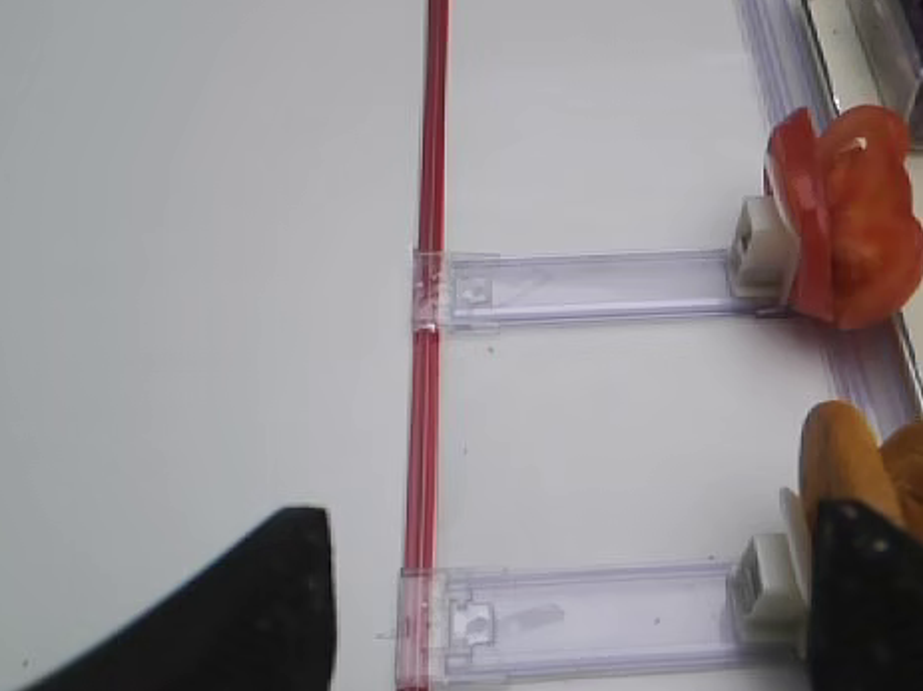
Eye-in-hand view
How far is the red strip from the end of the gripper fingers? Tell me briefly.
My estimate: 26 centimeters.
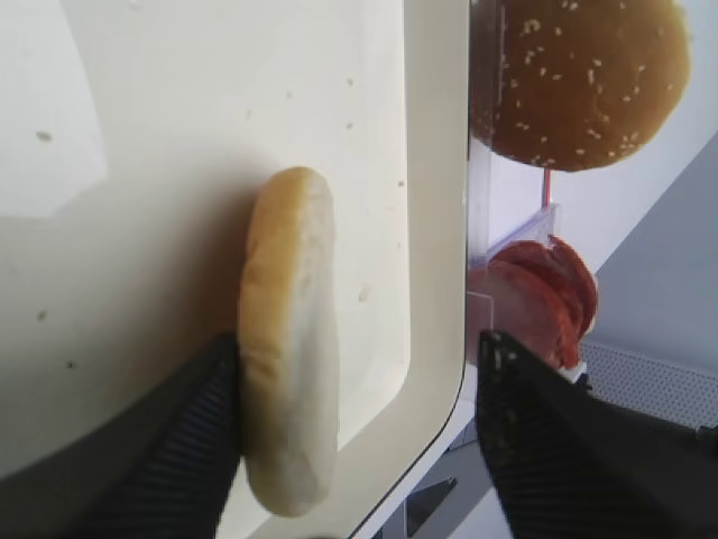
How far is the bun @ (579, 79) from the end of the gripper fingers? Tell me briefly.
My estimate: 15 centimeters.
